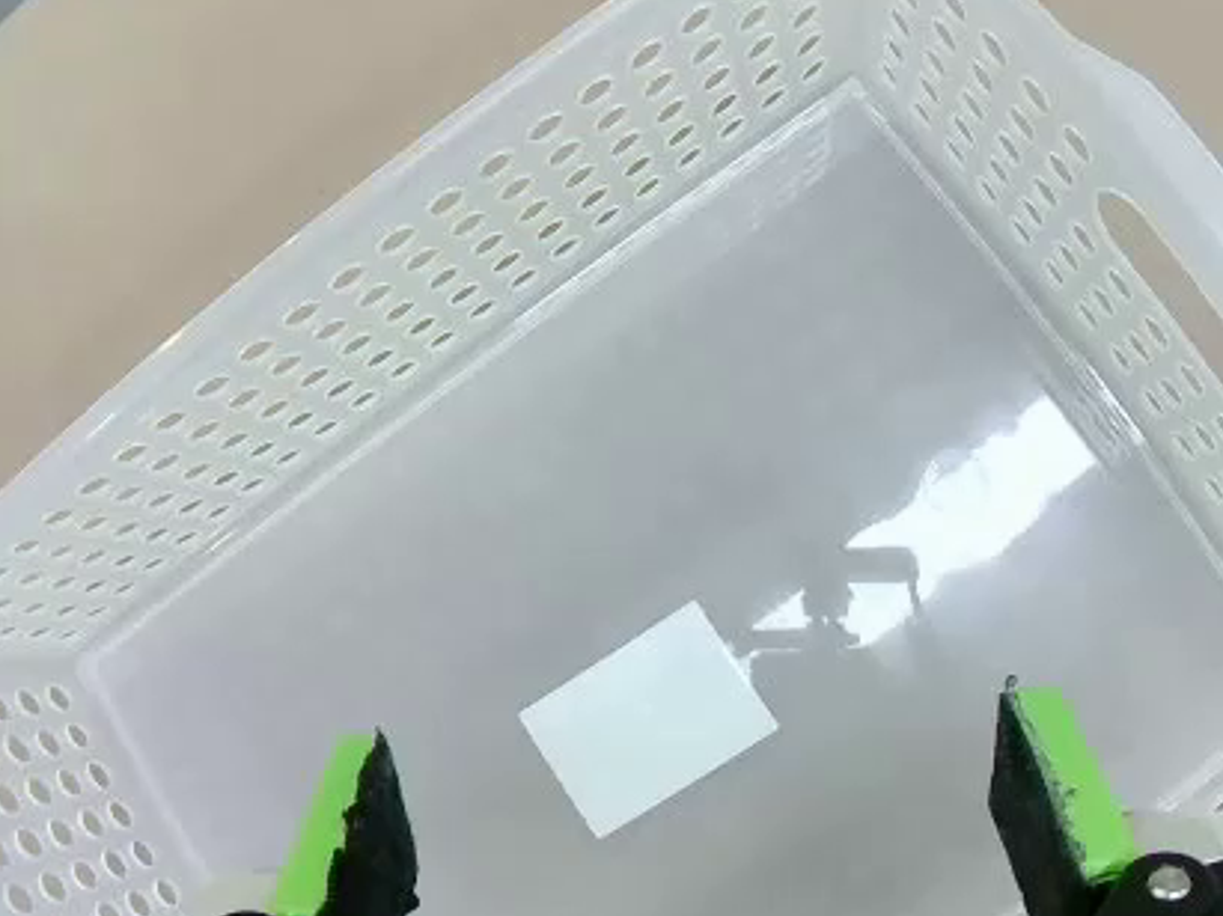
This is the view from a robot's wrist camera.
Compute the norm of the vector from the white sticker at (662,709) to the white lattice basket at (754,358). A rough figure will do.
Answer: 0.08m
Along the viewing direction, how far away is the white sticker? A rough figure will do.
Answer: 0.24m
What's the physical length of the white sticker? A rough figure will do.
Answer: 0.05m
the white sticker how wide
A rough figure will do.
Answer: 0.03m
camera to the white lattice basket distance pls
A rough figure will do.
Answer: 0.25m
